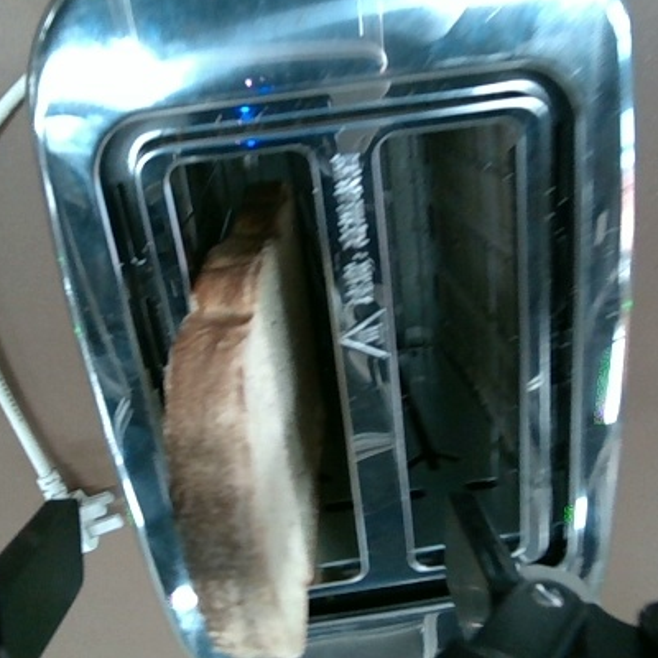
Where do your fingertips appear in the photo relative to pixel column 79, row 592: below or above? above
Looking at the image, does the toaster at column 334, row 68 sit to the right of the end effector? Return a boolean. true
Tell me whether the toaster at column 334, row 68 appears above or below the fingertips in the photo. above
